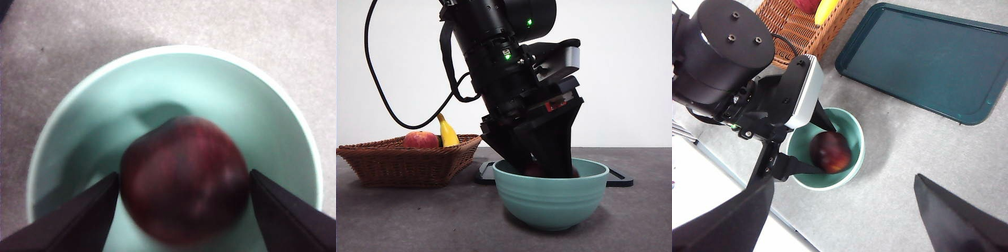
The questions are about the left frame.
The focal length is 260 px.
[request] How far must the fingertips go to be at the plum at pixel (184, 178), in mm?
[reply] Something like 26 mm.
